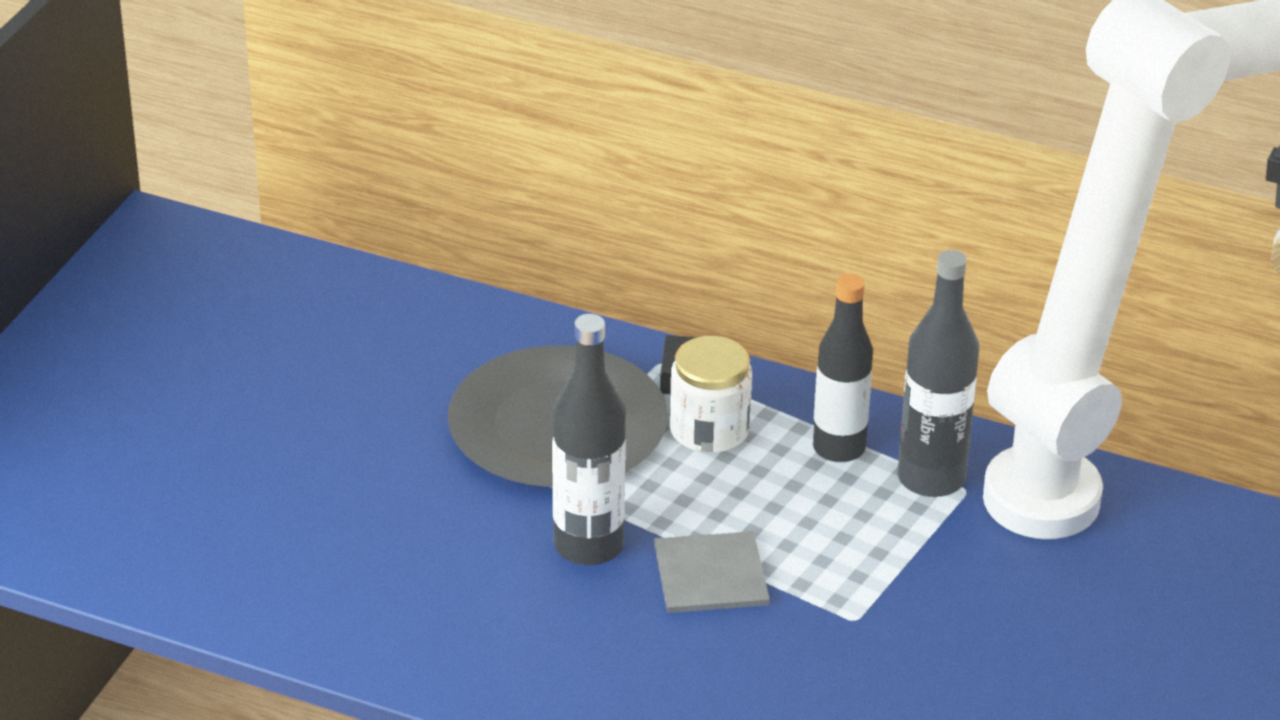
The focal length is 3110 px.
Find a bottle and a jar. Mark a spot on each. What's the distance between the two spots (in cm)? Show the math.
Bottle: at (844, 377), depth ≈ 339.2 cm
Jar: at (711, 394), depth ≈ 342.1 cm
Difference in the image plane ≈ 14.5 cm
Depth difference = 342.1 - 339.2 = 2.9 cm
Total distance = √(difference in the image plane² + depth difference²) = √(14.5² + 2.9²) = 14.8 cm
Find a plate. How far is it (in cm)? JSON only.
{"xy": [520, 411], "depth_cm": 352.4}
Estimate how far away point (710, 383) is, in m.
3.413
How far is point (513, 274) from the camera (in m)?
4.144
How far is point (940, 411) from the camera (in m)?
3.348
